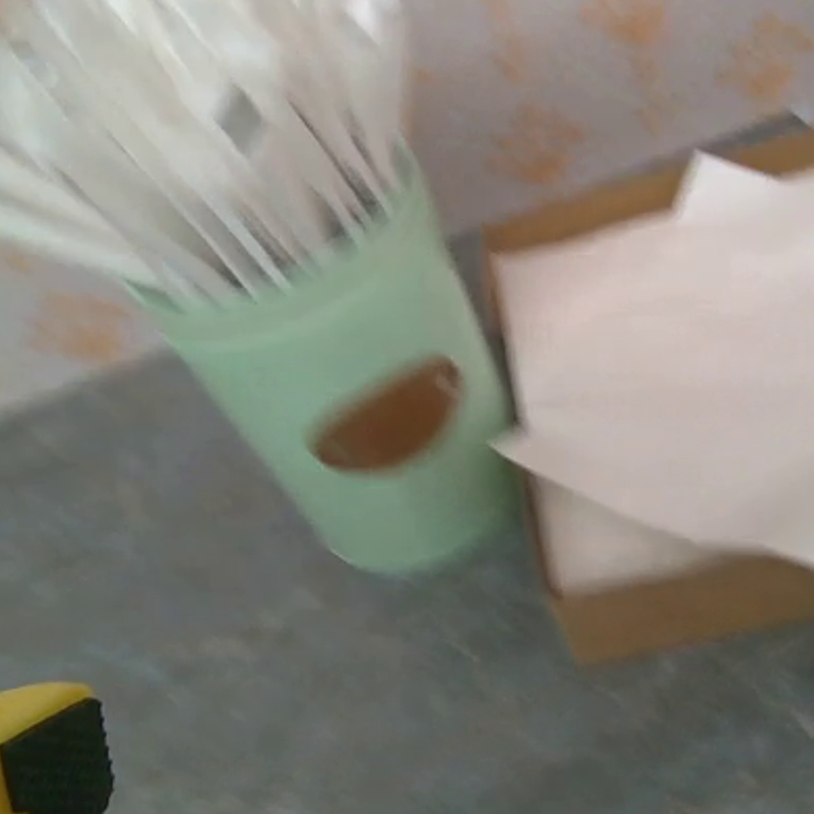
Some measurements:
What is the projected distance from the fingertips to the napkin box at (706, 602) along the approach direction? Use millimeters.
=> The napkin box at (706, 602) is 154 mm ahead.
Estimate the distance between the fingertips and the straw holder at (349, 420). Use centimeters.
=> 19.7 cm, roughly.
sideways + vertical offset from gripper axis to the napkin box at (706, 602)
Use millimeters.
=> The gripper should go 68 mm right and 107 mm down.
